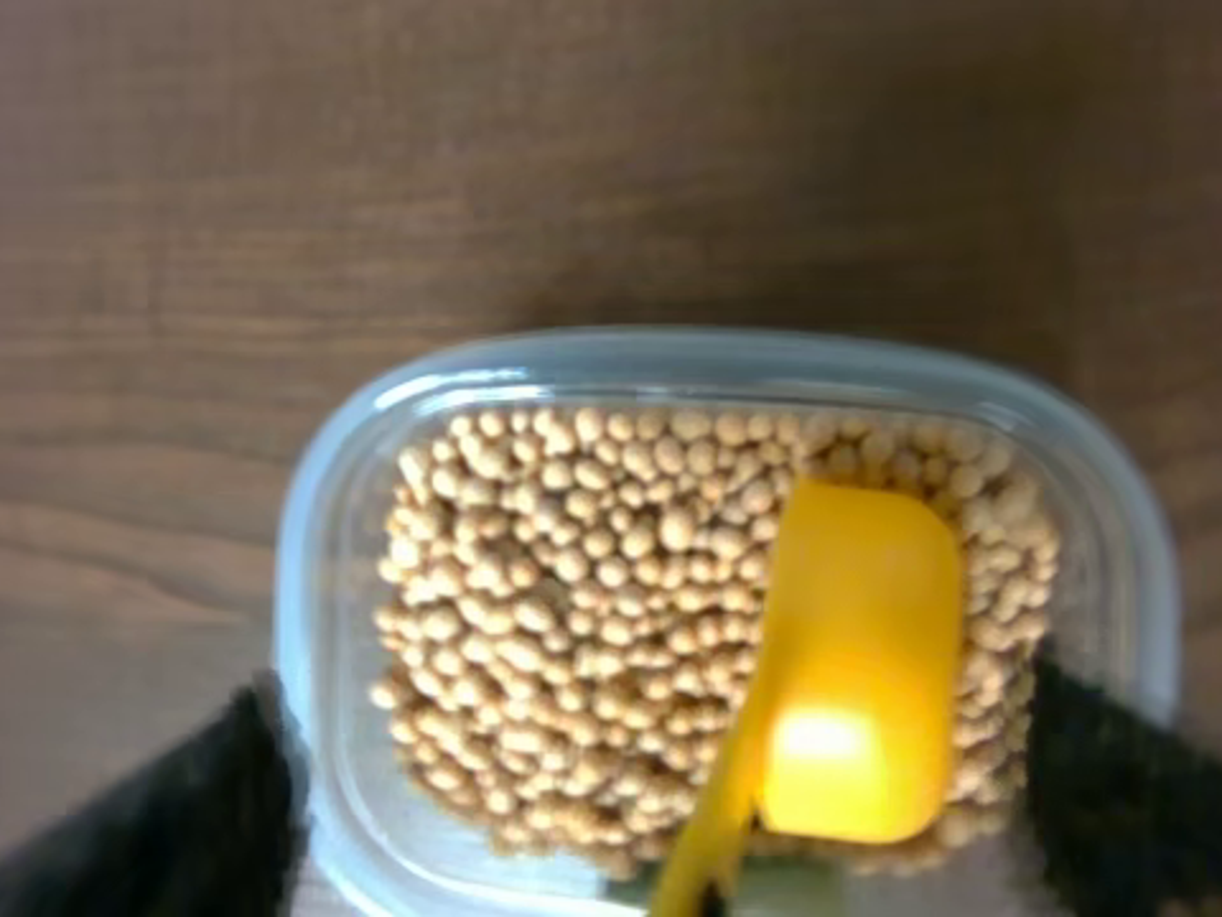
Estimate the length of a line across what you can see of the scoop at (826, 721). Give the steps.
Real size ≈ 4.0 cm
Opposite edges: (746, 693), (955, 766)
Size in pixels = √((955 − 746)² + (766 − 693)²) = 221 px
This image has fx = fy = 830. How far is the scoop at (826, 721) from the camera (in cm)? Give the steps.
Distance = focal length × real size / size in pixels = 830 × 4.0 / 221 = 15.0 cm
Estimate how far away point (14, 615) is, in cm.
25.2
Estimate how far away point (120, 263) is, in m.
0.240
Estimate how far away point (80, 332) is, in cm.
24.3
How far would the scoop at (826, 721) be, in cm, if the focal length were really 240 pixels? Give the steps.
Distance = focal length × real size / size in pixels = 240 × 4.0 / 221 = 4.3 cm
